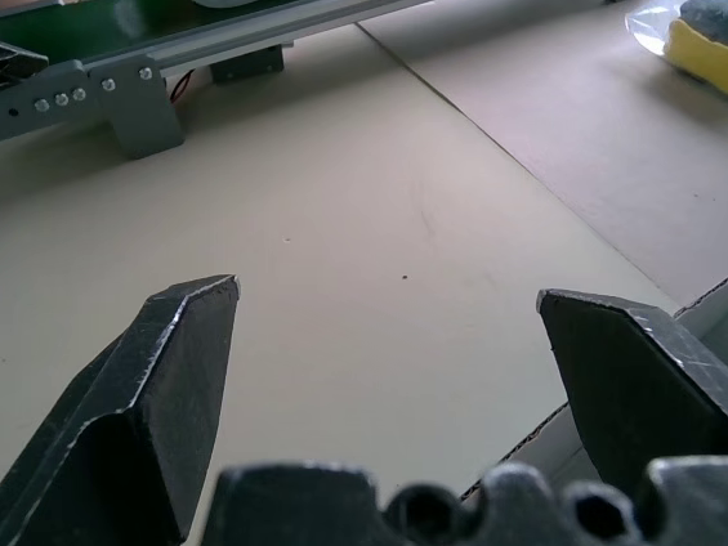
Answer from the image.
Which has the lower depth value, the spot at pixel (632, 128) or the spot at pixel (423, 272)?
The spot at pixel (423, 272)
Need the farther of the spot at pixel (324, 258) and the spot at pixel (383, 155) from the camera.
The spot at pixel (383, 155)
What's the 3D distance the spot at pixel (488, 220) to the spot at pixel (635, 329)?
241 millimeters
